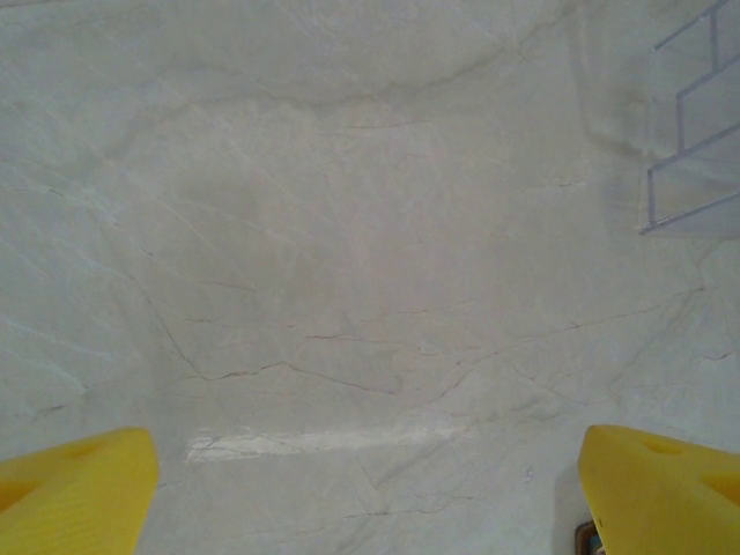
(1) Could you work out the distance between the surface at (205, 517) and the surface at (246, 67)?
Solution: about 8.0 inches
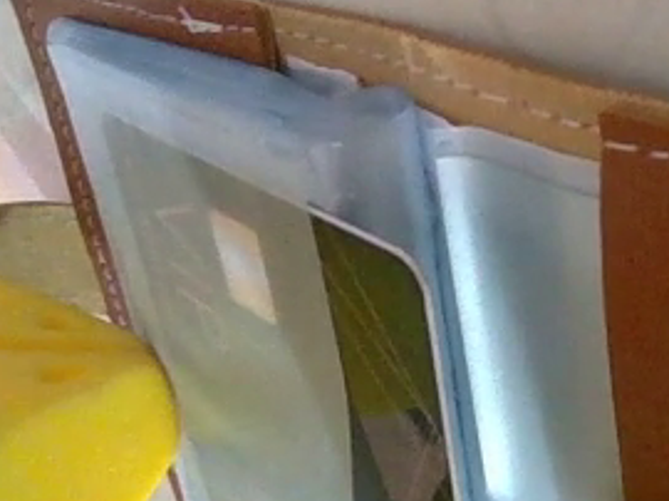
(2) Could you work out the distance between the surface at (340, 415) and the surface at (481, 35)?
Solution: about 1.6 inches
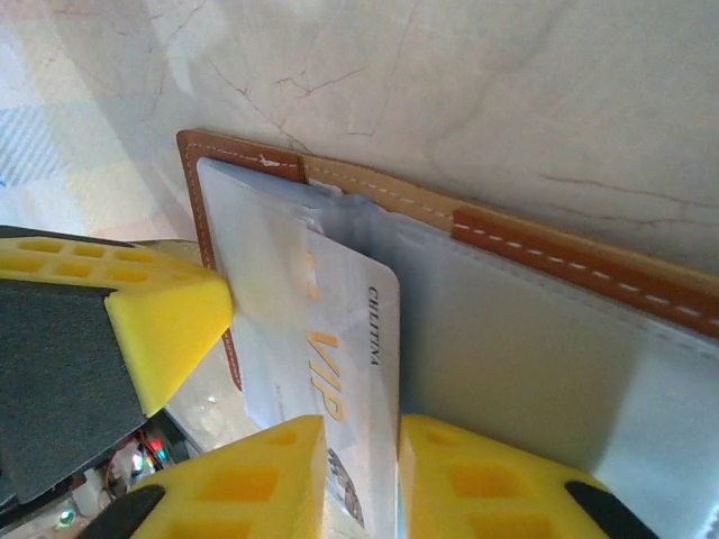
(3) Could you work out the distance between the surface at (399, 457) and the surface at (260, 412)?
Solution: about 3.0 inches
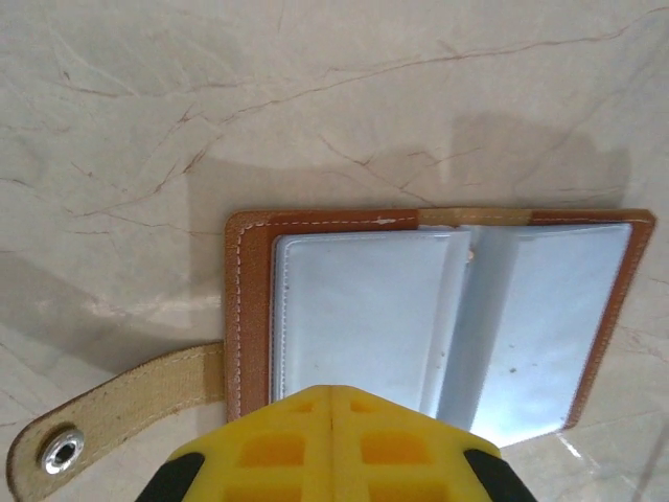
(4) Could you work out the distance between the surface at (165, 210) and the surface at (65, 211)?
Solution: about 0.9 inches
